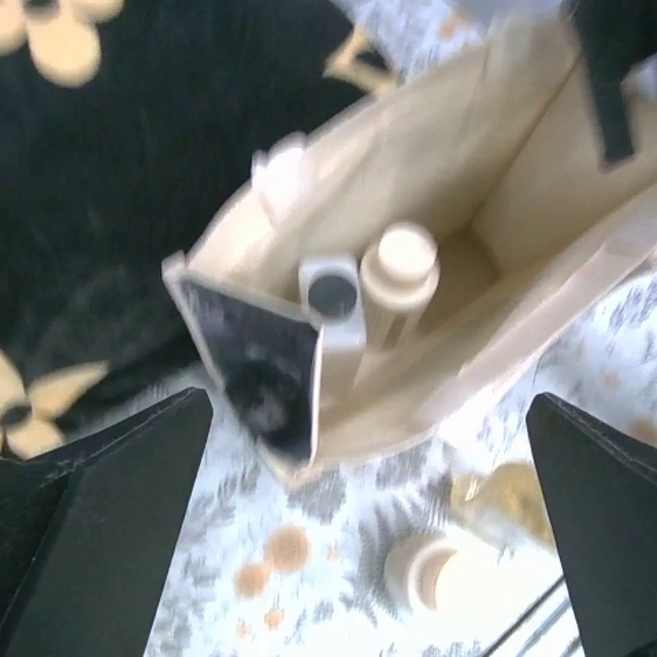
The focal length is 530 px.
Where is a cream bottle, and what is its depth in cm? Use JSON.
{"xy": [401, 266], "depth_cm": 42.5}
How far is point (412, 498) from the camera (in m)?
0.515
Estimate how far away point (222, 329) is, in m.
0.300
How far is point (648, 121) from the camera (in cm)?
36.0
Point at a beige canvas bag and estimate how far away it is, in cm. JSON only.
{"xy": [479, 151], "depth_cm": 44.9}
